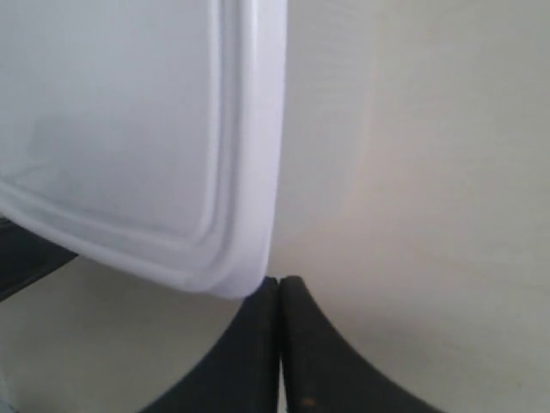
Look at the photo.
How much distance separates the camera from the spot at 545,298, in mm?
119mm
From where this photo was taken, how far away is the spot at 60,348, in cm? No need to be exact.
35cm
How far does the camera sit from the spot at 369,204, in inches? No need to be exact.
6in
